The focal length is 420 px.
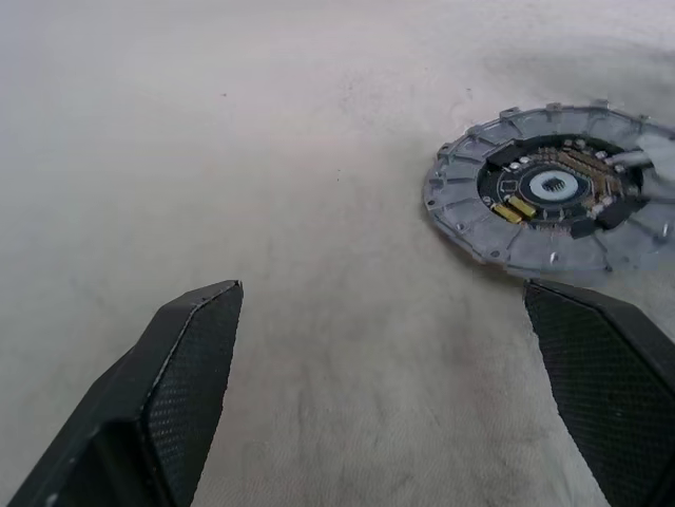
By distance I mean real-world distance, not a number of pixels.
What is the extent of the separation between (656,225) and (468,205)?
0.168 ft

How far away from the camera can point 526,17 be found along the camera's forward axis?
0.762ft

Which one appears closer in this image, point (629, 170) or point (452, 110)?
point (629, 170)

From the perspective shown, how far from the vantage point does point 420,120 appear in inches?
7.36

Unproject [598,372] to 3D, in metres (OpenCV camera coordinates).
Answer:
(0.046, 0.021, 0.072)

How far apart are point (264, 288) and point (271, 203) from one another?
0.04 meters

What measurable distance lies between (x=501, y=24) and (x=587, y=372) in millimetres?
220

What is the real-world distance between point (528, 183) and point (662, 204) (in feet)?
0.12

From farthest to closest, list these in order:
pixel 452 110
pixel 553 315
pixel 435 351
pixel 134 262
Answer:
pixel 452 110 > pixel 134 262 > pixel 435 351 > pixel 553 315

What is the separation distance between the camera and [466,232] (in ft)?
0.43

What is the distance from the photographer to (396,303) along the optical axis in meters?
0.13

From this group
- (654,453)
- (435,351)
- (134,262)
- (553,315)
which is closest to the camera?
(654,453)

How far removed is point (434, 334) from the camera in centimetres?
11.9

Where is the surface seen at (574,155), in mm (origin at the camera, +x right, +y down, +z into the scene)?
(82, -35, 143)

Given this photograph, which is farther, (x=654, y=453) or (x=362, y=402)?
(x=362, y=402)

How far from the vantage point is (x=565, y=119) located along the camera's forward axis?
152mm

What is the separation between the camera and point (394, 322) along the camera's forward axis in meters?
0.12

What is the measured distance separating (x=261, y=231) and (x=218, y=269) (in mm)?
21

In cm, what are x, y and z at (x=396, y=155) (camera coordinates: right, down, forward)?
(2.4, -4.2, 17.4)

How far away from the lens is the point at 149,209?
0.517 feet

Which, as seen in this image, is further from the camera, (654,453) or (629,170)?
(629,170)

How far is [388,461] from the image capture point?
0.323 ft

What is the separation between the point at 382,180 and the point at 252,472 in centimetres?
11.2
